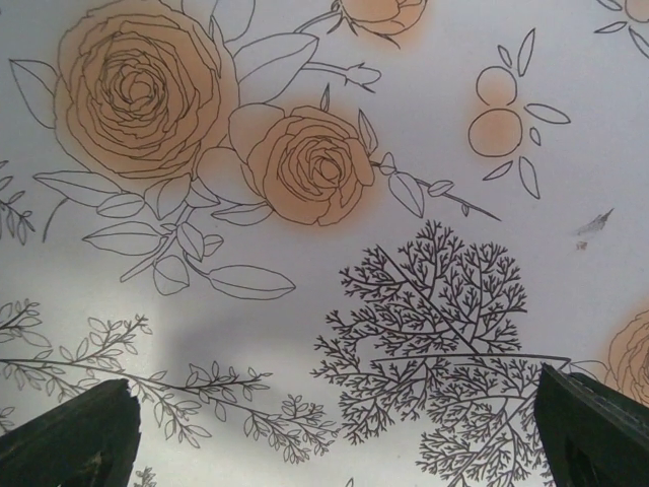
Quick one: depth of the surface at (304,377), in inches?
Estimated at 4.2 inches.
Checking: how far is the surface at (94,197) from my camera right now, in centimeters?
It's about 10.1 centimeters away.
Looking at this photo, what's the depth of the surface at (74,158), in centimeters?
It's 10.0 centimeters away.
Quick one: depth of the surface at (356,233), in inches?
Its depth is about 4.0 inches.
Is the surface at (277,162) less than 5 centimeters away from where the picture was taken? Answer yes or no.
no
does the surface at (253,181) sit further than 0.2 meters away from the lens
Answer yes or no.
no
